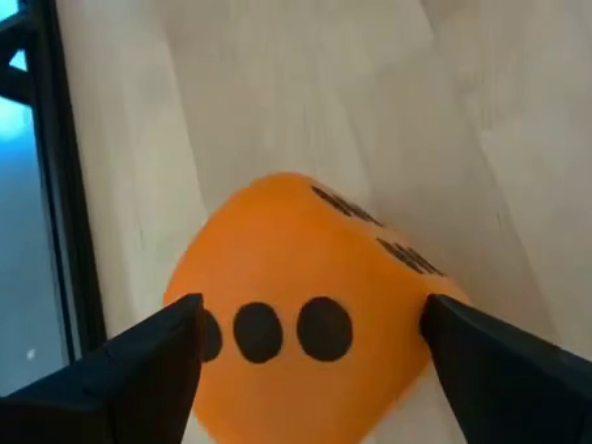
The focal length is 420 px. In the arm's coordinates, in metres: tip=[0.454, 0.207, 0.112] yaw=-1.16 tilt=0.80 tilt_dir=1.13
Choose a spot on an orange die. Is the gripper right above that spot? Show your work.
Orange die: at (302, 341)
Where the gripper would land: (320, 314)
Error right in the image ≈ -0.006 m
Error up in the image ≈ -0.007 m
Image right, in the arm's axes = (cos(yaw), sin(yaw)) = (cos(-1.16), sin(-1.16)) = (0.399, -0.917)
Image up, in the arm's axes = (-sin(yaw), cos(yaw)) = (0.917, 0.399)
Move = error right × image right + error up × image up = -0.006 × (0.399, -0.917) + (-0.007) × (0.917, 0.399) = (-0.009, 0.003) m
Target = tip + move = (0.454, 0.207) + (-0.009, 0.003) = (0.445, 0.210) m
Distance to move = √((-0.009)² + 0.003²) = 0.009 m
Lined up (within 0.02 m)? 0.009 < 0.02, so yes
